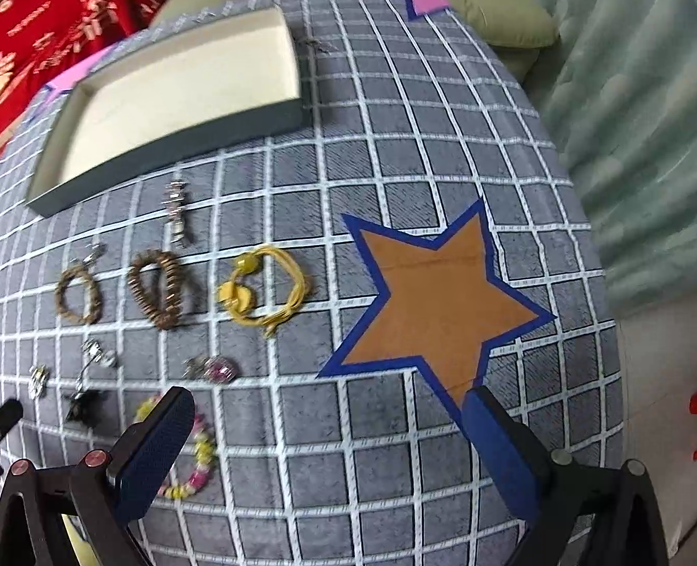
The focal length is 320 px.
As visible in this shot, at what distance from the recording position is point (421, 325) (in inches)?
7.47

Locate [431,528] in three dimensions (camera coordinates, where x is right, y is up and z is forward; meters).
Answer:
(0.056, -0.154, 0.152)

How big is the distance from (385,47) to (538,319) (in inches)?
11.96

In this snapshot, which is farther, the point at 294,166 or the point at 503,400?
the point at 294,166

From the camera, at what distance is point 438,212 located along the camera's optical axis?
213 millimetres

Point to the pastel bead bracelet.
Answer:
[196, 456]

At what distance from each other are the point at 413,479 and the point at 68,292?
0.298 m

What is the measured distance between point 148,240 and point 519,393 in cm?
28.3

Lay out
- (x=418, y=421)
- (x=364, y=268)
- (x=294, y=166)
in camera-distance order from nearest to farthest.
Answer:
1. (x=418, y=421)
2. (x=364, y=268)
3. (x=294, y=166)

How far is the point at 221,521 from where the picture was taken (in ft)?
0.489

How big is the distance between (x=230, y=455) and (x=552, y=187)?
12.48 inches

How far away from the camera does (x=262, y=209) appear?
8.27 inches

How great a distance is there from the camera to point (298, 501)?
157 millimetres

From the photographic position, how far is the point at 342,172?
22.0 centimetres

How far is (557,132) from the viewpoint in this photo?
2.109 feet

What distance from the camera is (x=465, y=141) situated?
0.772 ft

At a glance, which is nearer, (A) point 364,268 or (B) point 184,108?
(A) point 364,268

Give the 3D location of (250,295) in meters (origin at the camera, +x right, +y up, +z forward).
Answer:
(-0.060, -0.007, 0.189)
